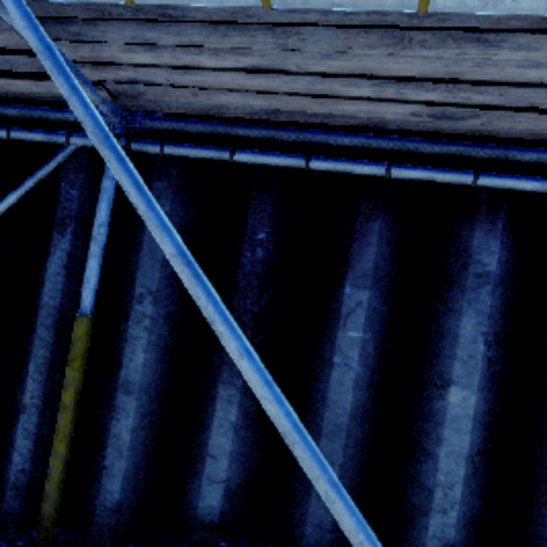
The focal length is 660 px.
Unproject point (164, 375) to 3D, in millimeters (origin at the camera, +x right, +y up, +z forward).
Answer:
(-567, -520, 3251)

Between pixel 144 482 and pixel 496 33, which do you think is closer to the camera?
pixel 496 33

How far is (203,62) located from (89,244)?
1314 millimetres

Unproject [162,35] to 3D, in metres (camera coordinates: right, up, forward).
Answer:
(-0.40, 0.82, 2.24)

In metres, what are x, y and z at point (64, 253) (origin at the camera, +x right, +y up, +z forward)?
(-1.10, 0.10, 3.28)

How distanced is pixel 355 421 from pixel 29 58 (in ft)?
7.01

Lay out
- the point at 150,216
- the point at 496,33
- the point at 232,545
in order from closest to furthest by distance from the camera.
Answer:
the point at 150,216 < the point at 496,33 < the point at 232,545

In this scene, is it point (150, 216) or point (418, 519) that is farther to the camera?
point (418, 519)

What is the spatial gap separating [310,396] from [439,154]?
1.29 m

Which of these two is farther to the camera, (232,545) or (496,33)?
(232,545)

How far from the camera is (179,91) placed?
2.75m

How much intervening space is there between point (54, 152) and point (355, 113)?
1.70m

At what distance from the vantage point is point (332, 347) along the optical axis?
10.2 feet

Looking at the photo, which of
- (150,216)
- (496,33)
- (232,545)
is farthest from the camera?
(232,545)

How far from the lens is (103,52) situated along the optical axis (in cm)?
243

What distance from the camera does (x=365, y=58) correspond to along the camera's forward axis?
228 cm

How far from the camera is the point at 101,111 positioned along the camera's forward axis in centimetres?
304

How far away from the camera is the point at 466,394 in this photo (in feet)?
9.90

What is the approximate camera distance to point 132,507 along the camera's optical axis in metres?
3.16

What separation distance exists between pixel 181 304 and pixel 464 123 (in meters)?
1.51

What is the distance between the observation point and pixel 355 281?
10.2 ft

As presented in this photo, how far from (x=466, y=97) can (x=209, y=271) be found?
4.71ft

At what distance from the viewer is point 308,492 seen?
3.05m
